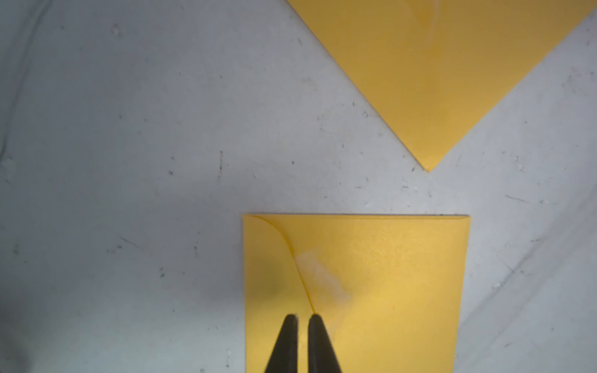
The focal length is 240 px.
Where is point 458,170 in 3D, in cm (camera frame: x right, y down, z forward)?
(7.5, -0.7, 11.2)

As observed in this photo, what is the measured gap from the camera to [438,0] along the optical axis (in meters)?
0.102

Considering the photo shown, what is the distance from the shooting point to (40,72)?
4.26 inches

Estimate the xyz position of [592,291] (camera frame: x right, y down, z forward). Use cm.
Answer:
(15.2, 5.1, 12.0)

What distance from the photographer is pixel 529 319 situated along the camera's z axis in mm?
122

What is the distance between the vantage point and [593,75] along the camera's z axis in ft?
0.350

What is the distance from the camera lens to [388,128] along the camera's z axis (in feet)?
0.361

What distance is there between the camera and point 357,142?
111 mm

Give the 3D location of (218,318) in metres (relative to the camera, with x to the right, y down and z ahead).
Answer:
(-0.040, 0.062, 0.123)

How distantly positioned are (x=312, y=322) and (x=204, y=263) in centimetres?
6.1

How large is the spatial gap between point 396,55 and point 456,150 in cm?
4.9

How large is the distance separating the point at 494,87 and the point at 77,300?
218 millimetres

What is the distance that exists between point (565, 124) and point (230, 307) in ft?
0.589

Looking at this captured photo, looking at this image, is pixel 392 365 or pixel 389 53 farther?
pixel 392 365

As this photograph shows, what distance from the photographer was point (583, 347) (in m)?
0.124

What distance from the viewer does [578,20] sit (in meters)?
0.103

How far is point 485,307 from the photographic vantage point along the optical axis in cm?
12.1

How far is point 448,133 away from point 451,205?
0.106ft

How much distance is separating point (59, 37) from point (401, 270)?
181 millimetres

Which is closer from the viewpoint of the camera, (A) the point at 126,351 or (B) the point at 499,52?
(B) the point at 499,52
